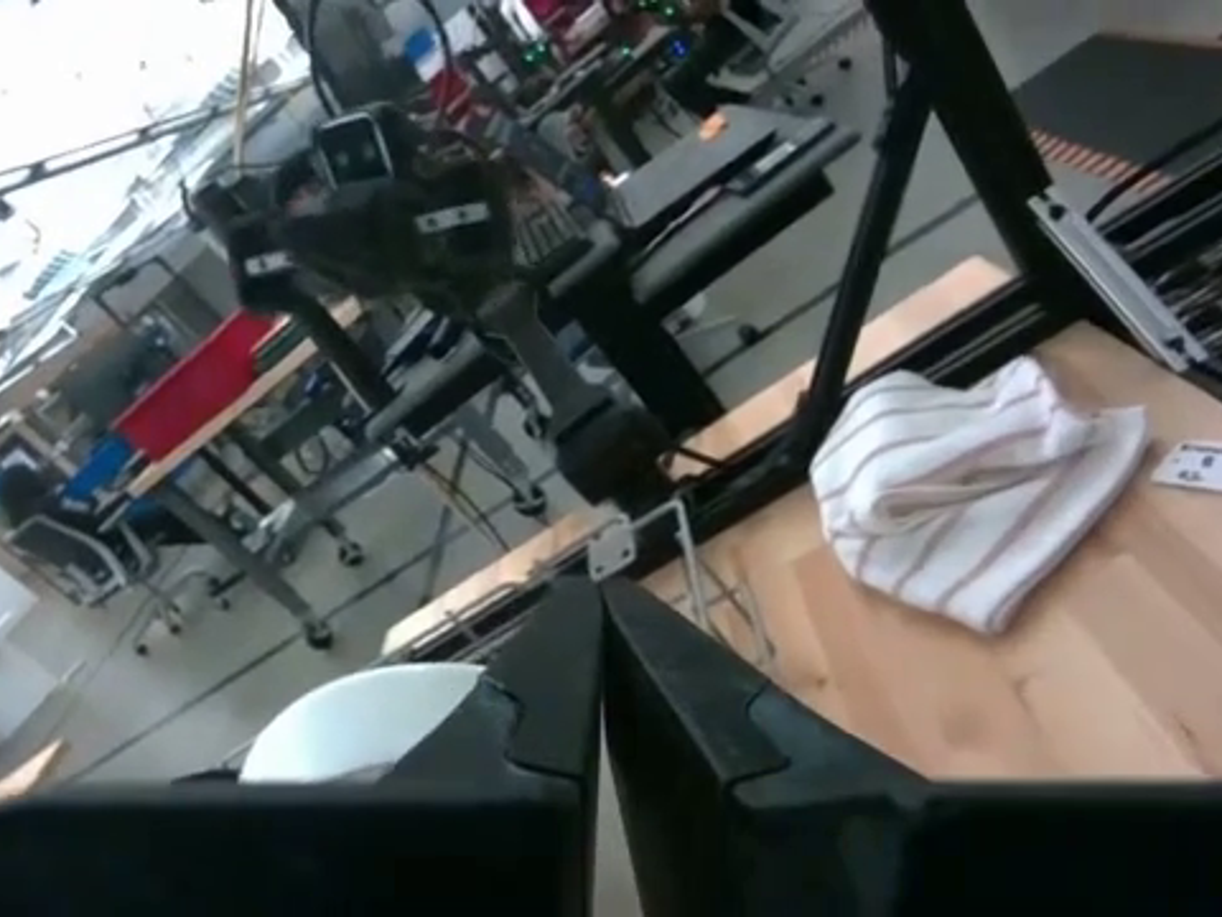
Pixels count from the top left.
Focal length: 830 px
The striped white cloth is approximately 7 inches in width.
